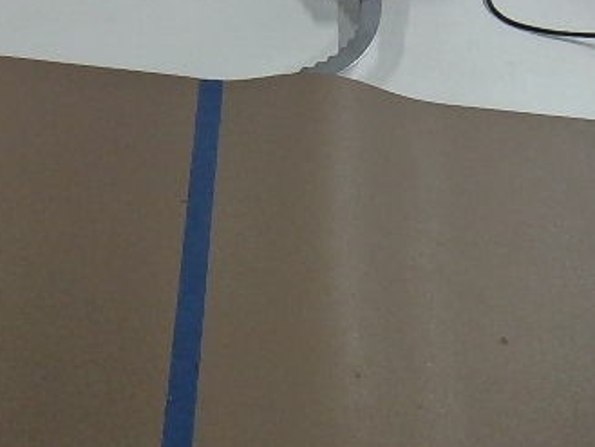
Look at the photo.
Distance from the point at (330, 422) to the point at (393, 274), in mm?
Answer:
around 66 mm
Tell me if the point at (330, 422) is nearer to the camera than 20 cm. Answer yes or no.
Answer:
no
